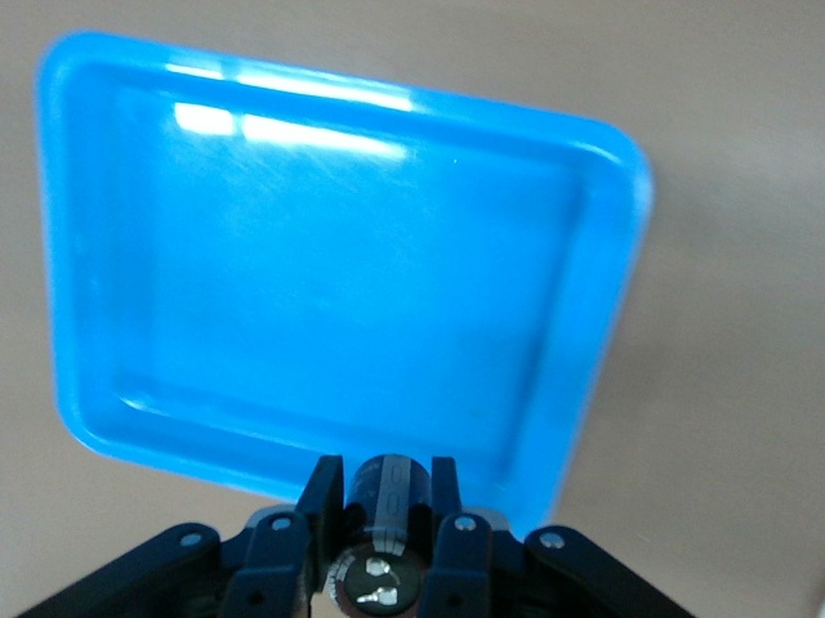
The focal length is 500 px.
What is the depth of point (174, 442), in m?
0.344
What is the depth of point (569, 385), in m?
0.293
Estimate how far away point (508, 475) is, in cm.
33.4
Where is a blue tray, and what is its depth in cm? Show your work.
Pixel: (304, 263)
Opposite edges: (45, 240), (607, 338)
Size in pixels = √((607 - 45)² + (338 - 240)²) = 570 px
Real size ≈ 33.6 cm
Depth = focal length × real size / size in pixels = 500 × 33.6 / 570 = 29.5 cm
